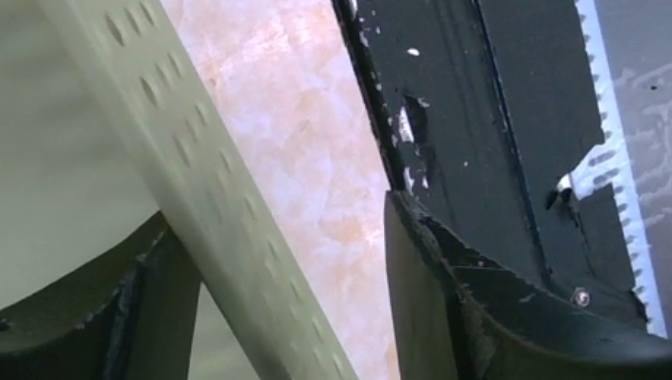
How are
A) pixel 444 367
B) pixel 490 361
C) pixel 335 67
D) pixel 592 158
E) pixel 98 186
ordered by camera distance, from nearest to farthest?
pixel 490 361 < pixel 444 367 < pixel 98 186 < pixel 335 67 < pixel 592 158

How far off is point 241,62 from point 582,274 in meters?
0.221

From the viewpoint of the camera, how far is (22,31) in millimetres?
213

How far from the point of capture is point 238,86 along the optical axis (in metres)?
0.280

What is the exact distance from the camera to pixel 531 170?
1.103ft

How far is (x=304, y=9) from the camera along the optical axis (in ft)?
0.924

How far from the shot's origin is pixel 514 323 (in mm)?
77

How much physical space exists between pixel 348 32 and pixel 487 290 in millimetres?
218

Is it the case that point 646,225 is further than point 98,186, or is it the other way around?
point 646,225

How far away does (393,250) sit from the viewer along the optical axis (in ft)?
0.442

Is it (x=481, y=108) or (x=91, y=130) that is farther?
(x=481, y=108)

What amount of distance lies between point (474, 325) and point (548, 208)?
0.925 feet

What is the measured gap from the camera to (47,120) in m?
0.224

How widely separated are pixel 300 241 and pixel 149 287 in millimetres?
213

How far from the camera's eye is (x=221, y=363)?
0.264 m

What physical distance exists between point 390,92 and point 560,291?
150mm

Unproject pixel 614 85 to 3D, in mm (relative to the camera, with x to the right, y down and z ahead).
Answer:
(148, -56, 342)

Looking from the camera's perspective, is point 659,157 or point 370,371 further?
point 659,157

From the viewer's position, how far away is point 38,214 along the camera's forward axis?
235 mm

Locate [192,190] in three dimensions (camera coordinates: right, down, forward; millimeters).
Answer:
(-30, 0, 132)

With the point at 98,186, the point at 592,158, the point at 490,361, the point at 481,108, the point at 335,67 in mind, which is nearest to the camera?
the point at 490,361

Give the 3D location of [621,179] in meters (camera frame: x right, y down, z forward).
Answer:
(0.156, -0.007, 0.358)

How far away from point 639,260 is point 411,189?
15.2 centimetres
